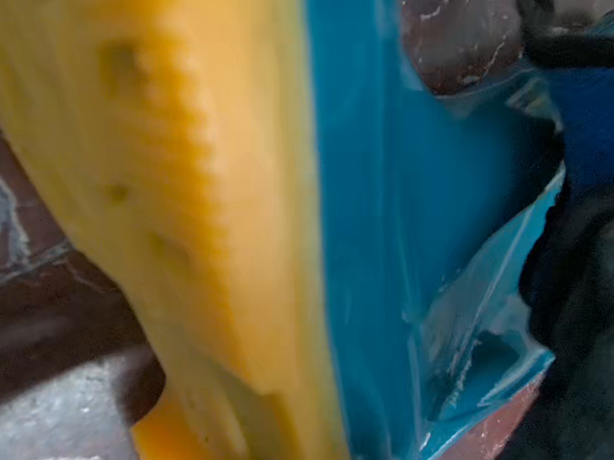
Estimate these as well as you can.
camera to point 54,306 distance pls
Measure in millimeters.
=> 110mm.
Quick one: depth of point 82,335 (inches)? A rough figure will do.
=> 5in.
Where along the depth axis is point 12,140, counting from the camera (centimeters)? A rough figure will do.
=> 10cm.
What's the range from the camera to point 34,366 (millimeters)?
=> 109mm.
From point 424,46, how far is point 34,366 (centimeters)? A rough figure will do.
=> 15cm.
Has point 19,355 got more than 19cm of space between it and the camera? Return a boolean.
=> False
